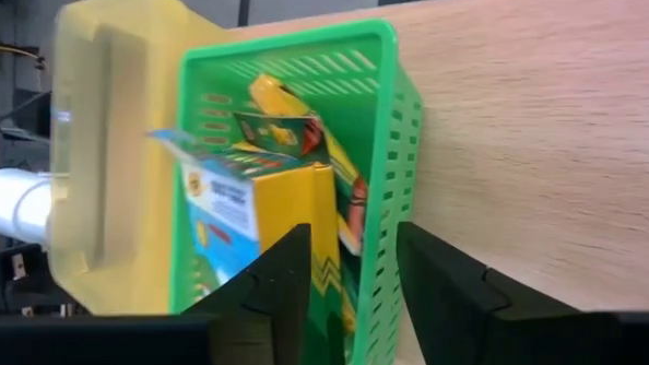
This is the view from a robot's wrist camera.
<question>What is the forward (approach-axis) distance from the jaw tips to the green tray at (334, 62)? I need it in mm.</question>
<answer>About 49 mm</answer>
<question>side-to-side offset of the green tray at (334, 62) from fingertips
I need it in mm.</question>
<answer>Left by 7 mm</answer>
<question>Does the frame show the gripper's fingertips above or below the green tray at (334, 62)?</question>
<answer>Below</answer>
